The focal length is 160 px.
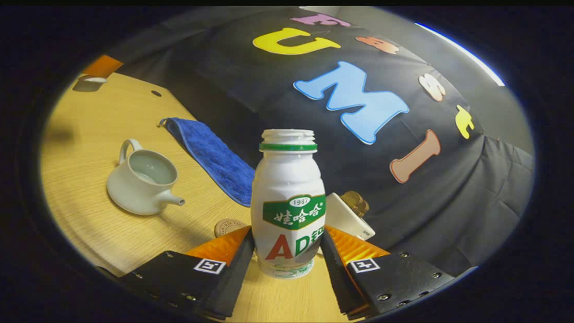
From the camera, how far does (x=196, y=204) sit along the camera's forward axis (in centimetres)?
20.1

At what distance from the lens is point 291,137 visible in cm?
10.2

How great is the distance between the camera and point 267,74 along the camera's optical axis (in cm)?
46.1

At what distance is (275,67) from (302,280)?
0.699 metres

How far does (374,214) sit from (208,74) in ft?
3.070

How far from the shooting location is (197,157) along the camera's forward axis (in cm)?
29.6

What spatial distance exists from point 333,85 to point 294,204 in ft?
1.697

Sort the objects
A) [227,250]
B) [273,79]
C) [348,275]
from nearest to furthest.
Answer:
[348,275] < [227,250] < [273,79]

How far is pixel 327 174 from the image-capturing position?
51.9 centimetres

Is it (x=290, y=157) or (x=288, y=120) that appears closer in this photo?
(x=290, y=157)

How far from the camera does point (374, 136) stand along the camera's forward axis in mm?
491

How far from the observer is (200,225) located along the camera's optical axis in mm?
173

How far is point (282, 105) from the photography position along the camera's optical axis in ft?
1.587

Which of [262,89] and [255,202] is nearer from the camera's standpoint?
[255,202]

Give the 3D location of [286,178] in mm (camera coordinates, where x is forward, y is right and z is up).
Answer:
(98, 0, -12)

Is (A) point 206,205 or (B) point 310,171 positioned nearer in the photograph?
(B) point 310,171

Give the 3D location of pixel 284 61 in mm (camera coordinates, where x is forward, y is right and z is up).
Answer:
(448, 0, 422)

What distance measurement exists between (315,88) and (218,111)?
34.8 cm

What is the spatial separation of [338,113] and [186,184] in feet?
1.599

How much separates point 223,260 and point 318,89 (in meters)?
0.545

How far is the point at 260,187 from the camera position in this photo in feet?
0.338

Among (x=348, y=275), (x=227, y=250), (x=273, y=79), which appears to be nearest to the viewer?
(x=348, y=275)

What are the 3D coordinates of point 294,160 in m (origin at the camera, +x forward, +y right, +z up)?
(0.102, 0.005, 0.001)
